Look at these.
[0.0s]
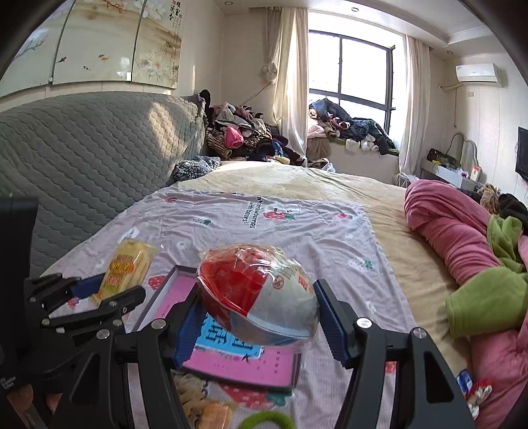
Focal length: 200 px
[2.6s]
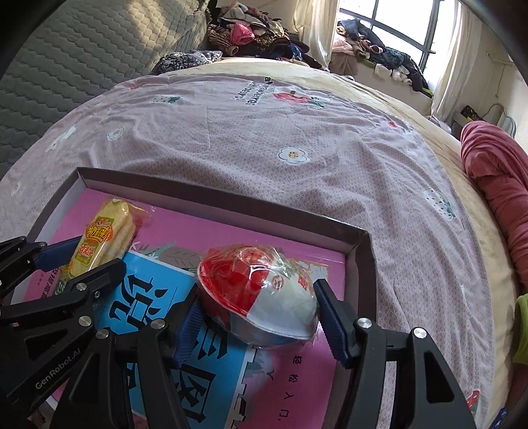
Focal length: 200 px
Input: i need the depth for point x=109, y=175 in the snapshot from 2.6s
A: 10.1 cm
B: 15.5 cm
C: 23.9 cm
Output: B
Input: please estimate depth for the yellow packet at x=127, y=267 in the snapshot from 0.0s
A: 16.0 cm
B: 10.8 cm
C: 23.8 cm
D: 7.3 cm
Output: A
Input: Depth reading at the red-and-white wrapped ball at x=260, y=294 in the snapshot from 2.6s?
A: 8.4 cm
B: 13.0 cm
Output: A
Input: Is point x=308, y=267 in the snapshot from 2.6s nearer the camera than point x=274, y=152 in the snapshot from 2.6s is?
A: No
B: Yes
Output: B
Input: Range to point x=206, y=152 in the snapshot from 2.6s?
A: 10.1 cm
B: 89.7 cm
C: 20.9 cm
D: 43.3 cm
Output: C
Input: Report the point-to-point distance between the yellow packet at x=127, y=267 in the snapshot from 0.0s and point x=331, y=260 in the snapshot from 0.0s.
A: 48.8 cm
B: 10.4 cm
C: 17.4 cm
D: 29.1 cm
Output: A
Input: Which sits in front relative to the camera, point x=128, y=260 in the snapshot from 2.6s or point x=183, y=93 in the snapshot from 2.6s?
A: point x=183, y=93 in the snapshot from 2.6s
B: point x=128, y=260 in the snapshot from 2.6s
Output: B
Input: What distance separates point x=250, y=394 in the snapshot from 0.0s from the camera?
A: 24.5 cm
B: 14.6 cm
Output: A
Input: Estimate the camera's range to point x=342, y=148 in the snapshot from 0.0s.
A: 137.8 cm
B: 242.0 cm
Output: B
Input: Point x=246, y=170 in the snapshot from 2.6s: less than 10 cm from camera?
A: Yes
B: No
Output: B
